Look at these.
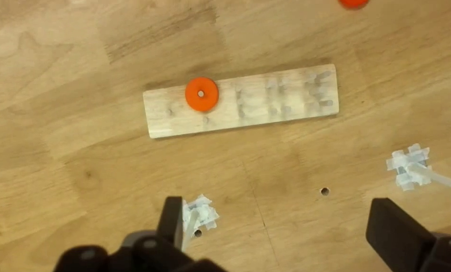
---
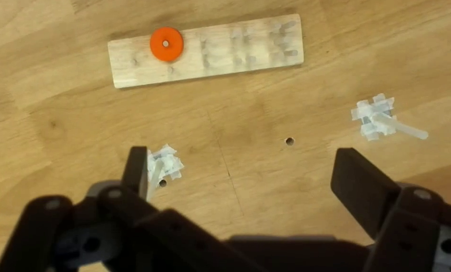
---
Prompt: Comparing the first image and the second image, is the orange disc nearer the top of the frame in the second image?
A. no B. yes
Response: B

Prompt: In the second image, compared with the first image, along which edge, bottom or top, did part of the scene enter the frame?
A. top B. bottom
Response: B

